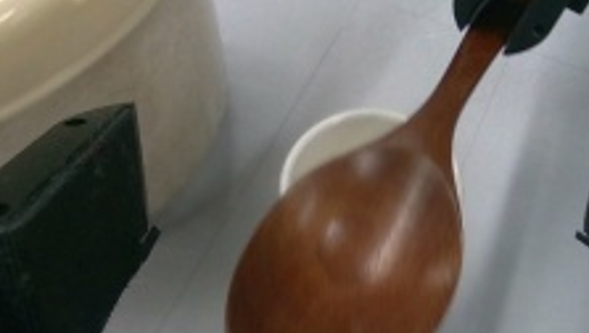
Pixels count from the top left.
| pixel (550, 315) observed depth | 236 millimeters |
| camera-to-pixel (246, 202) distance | 278 millimeters |
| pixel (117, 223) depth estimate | 92 millimeters |
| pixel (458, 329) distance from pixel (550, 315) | 40 millimeters |
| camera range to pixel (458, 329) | 238 millimeters |
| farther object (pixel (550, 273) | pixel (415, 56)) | Pixel (415, 56) |
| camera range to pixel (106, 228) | 89 millimeters |
